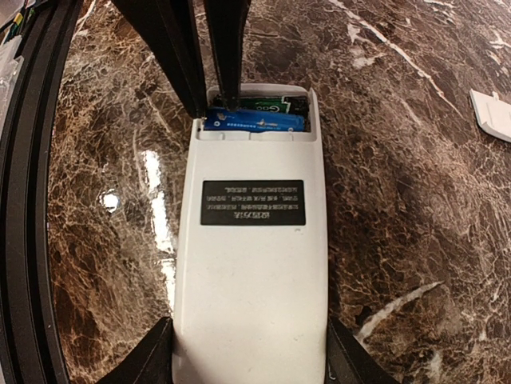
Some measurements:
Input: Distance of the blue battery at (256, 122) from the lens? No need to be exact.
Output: about 11 cm
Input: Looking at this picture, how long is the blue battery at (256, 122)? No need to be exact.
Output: about 4 cm
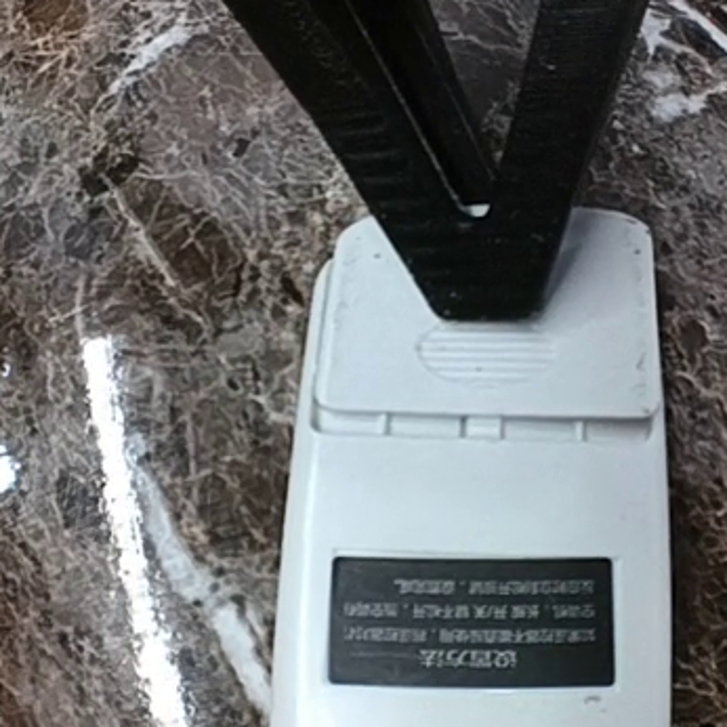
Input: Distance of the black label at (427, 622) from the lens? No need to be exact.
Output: about 9 cm
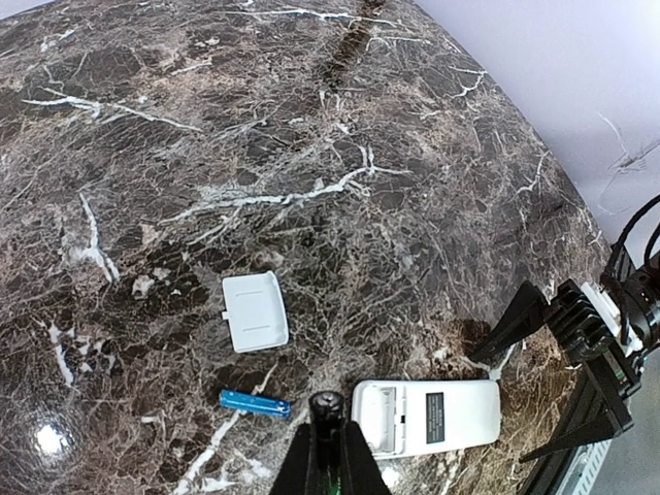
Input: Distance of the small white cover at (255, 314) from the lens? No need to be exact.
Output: about 22 cm
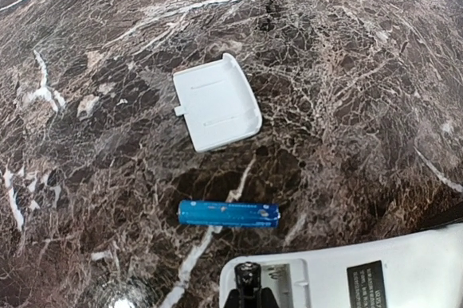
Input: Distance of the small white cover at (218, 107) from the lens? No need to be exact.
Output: about 14 cm
